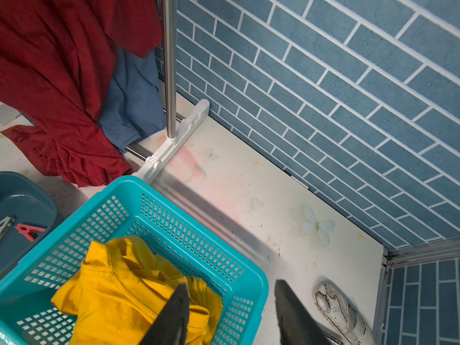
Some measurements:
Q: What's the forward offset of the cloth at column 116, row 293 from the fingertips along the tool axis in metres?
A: 0.127
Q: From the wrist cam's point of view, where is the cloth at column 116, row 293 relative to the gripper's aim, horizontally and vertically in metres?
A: left by 0.171; down by 0.190
